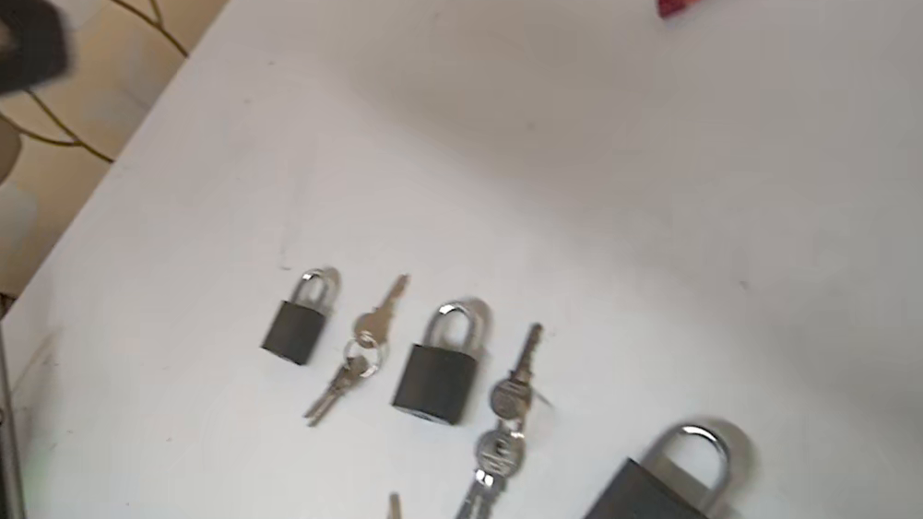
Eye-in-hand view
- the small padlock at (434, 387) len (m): 0.055
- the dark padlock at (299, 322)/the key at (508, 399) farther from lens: dark padlock
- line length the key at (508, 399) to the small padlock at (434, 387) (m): 0.032
